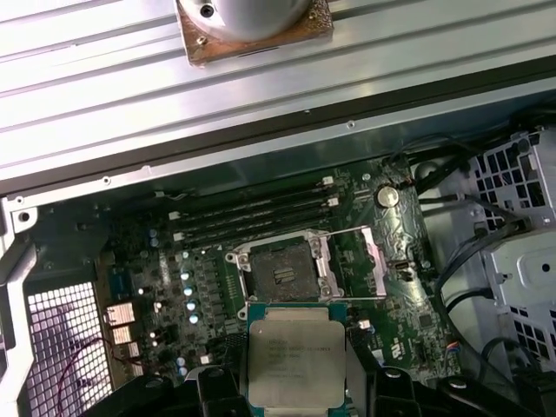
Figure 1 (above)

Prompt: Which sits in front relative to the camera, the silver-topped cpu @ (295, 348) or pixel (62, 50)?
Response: The silver-topped cpu @ (295, 348).

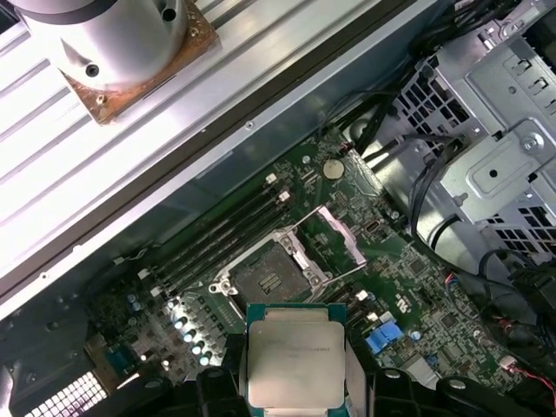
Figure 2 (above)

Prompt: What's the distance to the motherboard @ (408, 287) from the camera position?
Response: Around 32.7 centimeters.

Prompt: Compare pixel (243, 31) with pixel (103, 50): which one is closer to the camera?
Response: Pixel (103, 50).

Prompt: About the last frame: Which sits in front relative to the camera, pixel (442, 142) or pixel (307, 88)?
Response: Pixel (307, 88).

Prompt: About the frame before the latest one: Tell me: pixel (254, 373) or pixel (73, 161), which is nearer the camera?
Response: Pixel (254, 373).

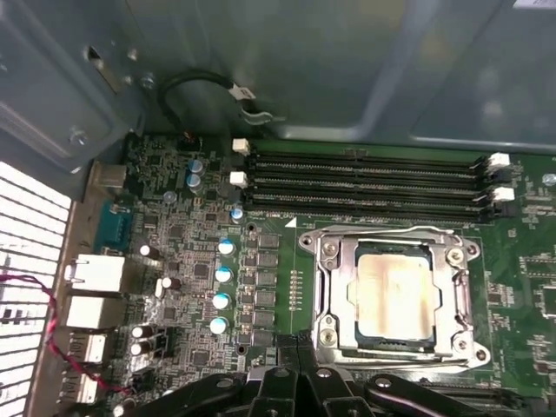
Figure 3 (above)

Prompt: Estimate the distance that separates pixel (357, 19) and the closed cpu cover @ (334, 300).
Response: Around 13.1 centimeters.

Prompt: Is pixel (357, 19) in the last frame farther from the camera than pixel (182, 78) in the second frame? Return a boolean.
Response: False

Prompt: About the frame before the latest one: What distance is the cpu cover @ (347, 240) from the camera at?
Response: Around 27.7 centimeters.

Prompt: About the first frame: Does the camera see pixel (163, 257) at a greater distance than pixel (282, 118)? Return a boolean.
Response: True

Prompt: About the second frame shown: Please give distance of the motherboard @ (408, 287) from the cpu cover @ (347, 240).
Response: Around 9.9 centimeters.

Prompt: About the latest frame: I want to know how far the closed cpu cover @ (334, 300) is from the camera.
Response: Around 18.2 centimeters.

